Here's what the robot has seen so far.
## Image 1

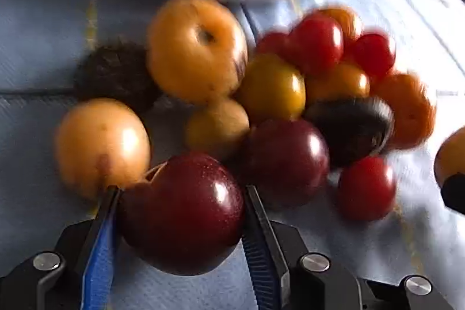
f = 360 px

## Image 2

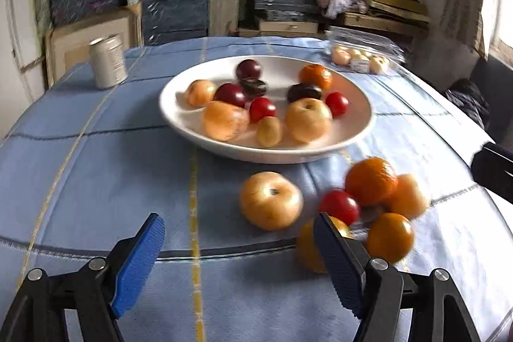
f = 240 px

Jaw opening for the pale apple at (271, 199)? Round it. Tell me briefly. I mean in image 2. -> roughly 0.05m
